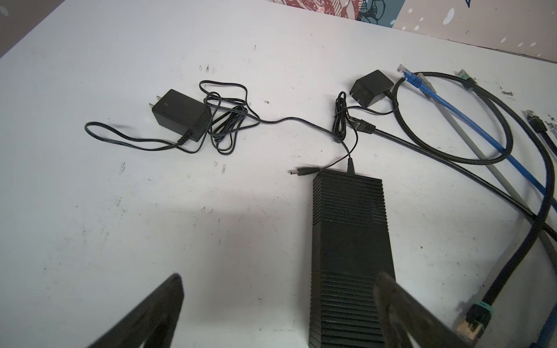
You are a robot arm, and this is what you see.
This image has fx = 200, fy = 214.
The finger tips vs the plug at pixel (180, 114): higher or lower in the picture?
lower
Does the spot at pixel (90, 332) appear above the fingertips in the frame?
no
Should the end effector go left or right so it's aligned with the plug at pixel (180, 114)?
left
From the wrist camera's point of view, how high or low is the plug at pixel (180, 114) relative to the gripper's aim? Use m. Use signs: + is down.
-0.044
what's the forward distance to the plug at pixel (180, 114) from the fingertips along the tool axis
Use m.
0.149
